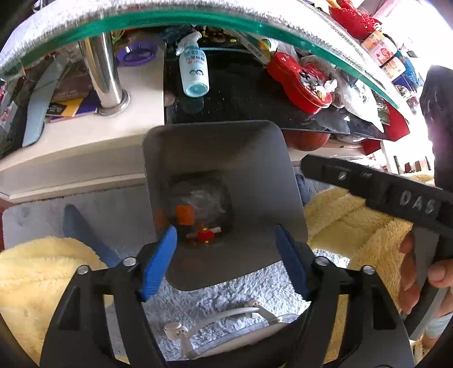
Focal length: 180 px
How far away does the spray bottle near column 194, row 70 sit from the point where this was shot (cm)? 21.3 cm
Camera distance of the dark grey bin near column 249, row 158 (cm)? 22.1 cm
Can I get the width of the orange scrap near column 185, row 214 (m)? 0.021 m
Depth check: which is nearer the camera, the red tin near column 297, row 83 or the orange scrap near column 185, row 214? the orange scrap
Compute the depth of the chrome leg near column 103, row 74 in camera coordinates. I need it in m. 0.133 m
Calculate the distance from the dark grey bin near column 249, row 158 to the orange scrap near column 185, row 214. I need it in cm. 10.5 cm
